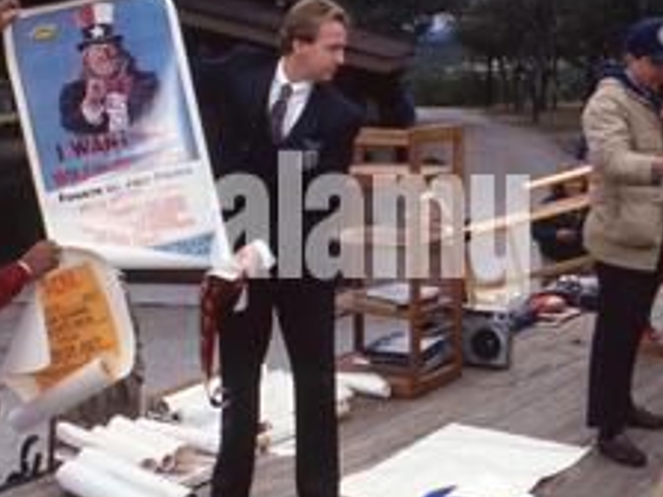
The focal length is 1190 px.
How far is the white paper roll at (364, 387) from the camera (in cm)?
580.5
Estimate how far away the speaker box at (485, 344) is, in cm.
639.8
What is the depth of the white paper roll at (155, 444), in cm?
485.5
